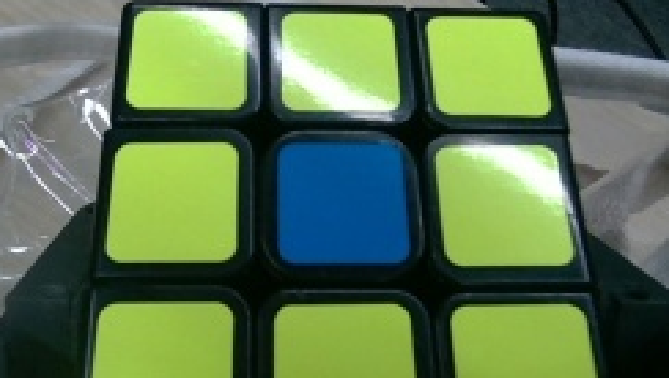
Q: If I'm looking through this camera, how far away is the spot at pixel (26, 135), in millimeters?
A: about 291 mm
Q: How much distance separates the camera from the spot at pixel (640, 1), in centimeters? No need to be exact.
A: about 133 cm
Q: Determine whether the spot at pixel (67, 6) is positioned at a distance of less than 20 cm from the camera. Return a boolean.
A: false
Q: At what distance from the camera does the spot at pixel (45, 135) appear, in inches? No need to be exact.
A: about 12 in
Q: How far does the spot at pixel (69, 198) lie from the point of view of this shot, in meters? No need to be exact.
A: about 0.28 m
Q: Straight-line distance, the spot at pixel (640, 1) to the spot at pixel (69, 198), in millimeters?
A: about 1358 mm
